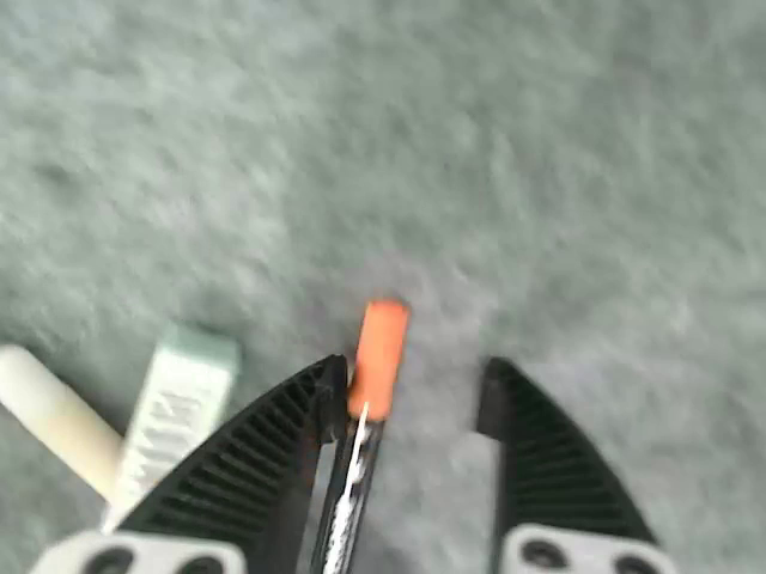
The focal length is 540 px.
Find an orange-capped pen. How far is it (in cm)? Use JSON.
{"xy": [381, 352], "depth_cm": 11.9}
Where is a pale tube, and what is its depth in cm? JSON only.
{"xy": [60, 419], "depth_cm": 12.4}
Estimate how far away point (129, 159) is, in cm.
10.7
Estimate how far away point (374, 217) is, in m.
0.11
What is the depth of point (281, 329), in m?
0.12
